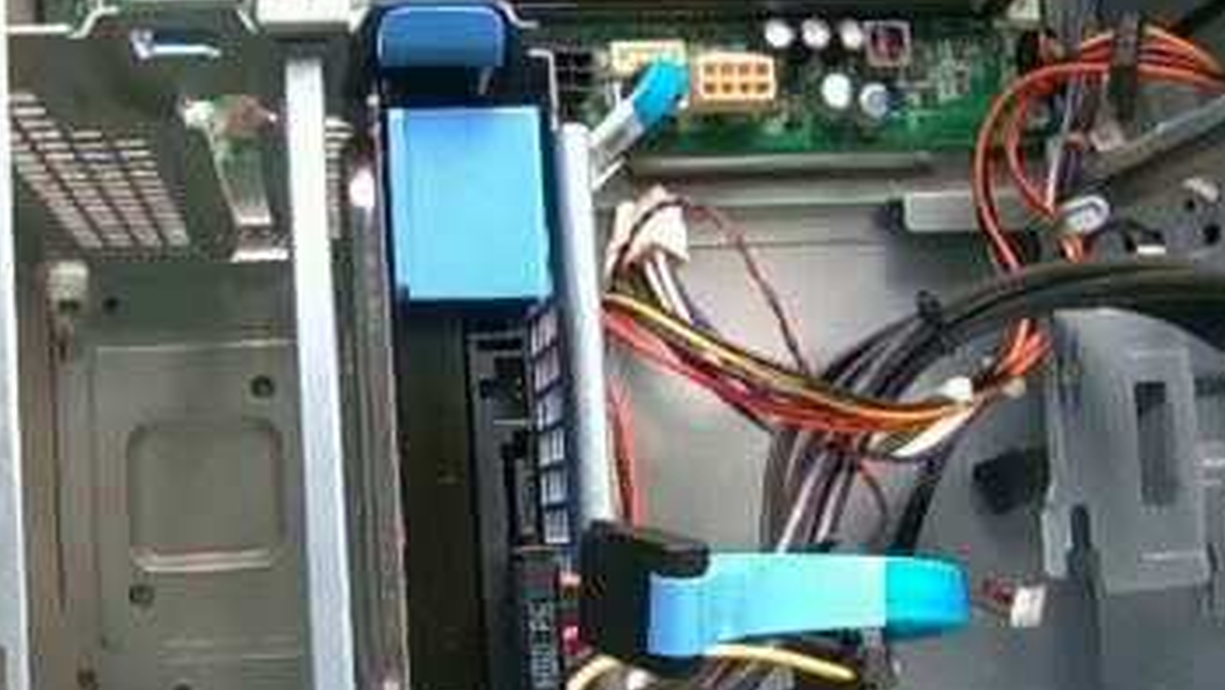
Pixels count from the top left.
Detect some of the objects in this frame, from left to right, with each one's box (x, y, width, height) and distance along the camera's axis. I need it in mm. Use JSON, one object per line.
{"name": "blue cable connector", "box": [578, 522, 392, 150], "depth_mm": 140}
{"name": "blue cable connector", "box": [588, 60, 102, 108], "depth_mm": 292}
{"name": "orange wire", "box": [973, 32, 252, 350], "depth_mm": 343}

